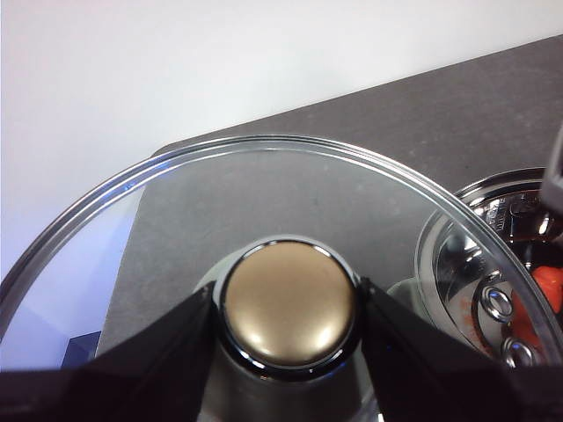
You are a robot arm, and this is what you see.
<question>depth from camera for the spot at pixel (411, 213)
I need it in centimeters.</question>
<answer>Maybe 56.2 centimeters.</answer>
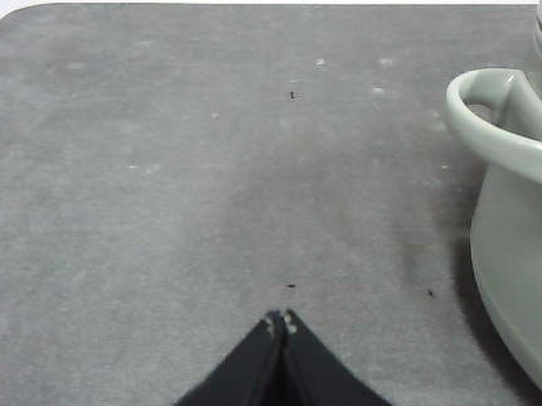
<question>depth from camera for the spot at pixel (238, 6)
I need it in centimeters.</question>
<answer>Maybe 73.6 centimeters.</answer>
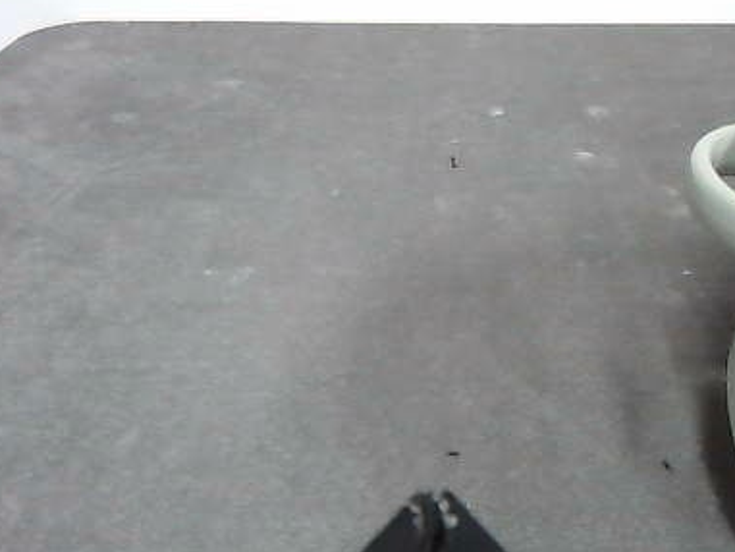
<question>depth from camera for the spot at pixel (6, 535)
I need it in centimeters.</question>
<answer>Maybe 28.2 centimeters.</answer>
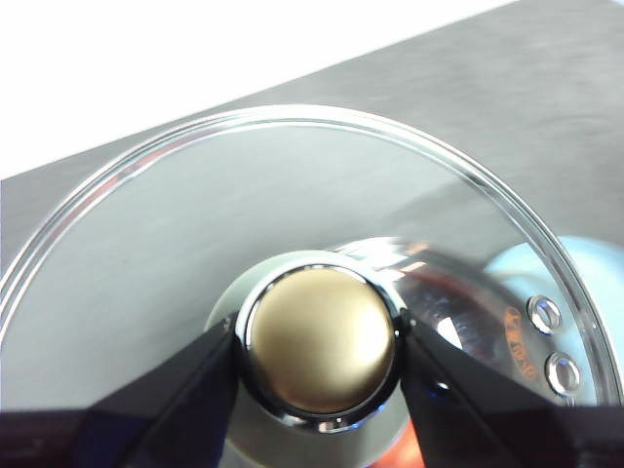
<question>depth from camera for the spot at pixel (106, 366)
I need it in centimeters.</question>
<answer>Maybe 47.1 centimeters.</answer>
